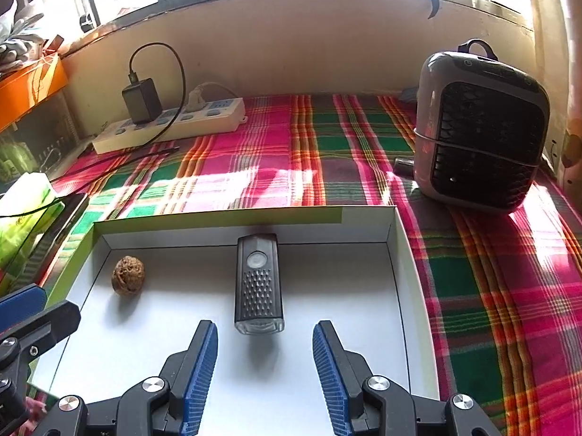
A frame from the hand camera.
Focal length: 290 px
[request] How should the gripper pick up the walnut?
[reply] Grip it gently around its sides so it doesn't roll
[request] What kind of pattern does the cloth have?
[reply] A colourful plaid pattern
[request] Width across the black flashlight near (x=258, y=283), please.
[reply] around 26 mm
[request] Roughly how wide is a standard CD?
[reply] About 12 centimetres
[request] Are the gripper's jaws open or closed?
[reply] Open
